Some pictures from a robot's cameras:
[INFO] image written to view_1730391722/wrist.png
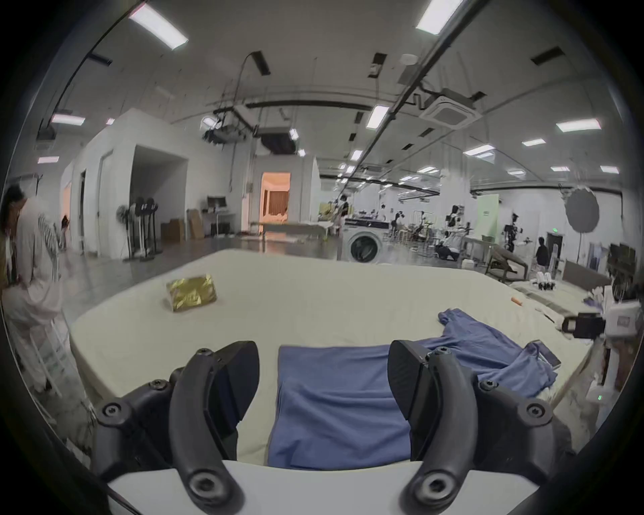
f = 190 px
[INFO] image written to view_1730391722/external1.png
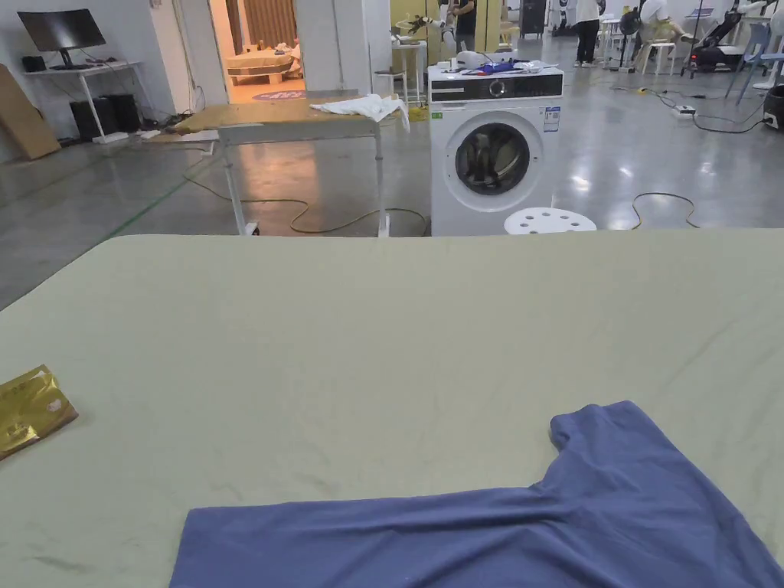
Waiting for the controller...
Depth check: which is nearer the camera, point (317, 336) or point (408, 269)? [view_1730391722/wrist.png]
point (317, 336)

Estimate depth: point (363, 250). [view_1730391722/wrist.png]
2.40 meters

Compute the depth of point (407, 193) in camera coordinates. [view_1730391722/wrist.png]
7.92 meters

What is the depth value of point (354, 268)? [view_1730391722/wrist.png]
1.08 meters

